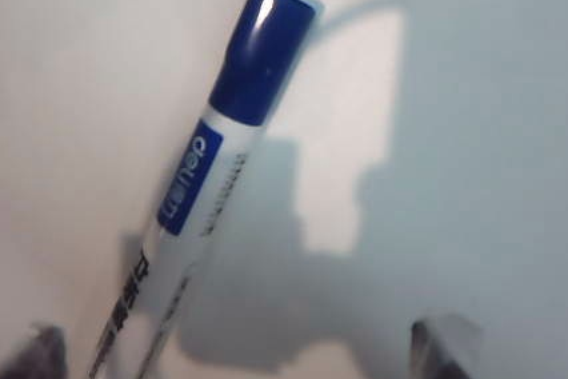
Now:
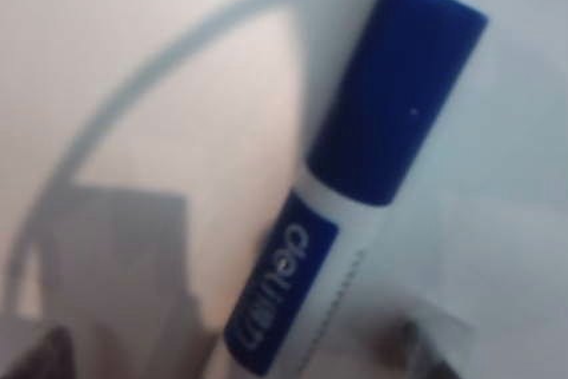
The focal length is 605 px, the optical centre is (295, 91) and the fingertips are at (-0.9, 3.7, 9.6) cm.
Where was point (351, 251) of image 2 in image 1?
[233, 153]
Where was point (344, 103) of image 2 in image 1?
[230, 62]
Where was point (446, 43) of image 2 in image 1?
[287, 23]
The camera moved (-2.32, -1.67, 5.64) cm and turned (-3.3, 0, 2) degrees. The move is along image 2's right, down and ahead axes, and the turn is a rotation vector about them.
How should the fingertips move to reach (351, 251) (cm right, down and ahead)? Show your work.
Match in image 1: (233, 153)
Lens distortion: small
Without the rotation = (233, 153) rotated by (3.3, 0, -2) degrees = (235, 120)
Parallax in y = 120 - 251 = -131 px
Pixels from centre = 120 - 91 = 29 px
Depth = (focal length * move down - pixels from centre * move ahead) / parallax = (605 * (-1.67) - 29 * 5.64) / (-131) = (-1010.35 - 163.56) / (-131) = -1173.91 / (-131) = 9.0 cm
Right of the camera = (x - centre x) * depth / focal length = (351 - 295) * 9.0 / 605 = 0.8 cm
Down from the camera = (y - centre y) * depth / focal length = (251 - 91) * 9.0 / 605 = 2.4 cm
From the fingertips = (right, down, depth) - fingertips = (0.8, 2.4, 9.0) - (-0.9, 3.7, 9.6) = (1.7, -1.3, -0.6) cm
Between the fingers? maybe
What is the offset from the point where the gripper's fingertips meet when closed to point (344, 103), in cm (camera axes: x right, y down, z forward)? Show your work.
Match in image 1: (230, 62)
Lens distortion: small
Without the rotation = (230, 62) rotated by (3.3, 0, -2) degrees = (228, 29)
Parallax in x = 228 - 344 = -116 px
Pixels from centre = 228 - 295 = -67 px
Depth = (focal length * move right - pixels from centre * move ahead) / parallax = (605 * (-2.32) - (-67) * 5.64) / (-116) = (-1403.6 - (-377.88)) / (-116) = -1025.72 / (-116) = 8.8 cm
Right of the camera = (x - centre x) * depth / focal length = (344 - 295) * 8.8 / 605 = 0.7 cm
Down from the camera = (y - centre y) * depth / focal length = (103 - 91) * 8.8 / 605 = 0.2 cm
From the fingertips = (right, down, depth) - fingertips = (0.7, 0.2, 8.8) - (-0.9, 3.7, 9.6) = (1.6, -3.5, -0.8) cm
Between the fingers? no
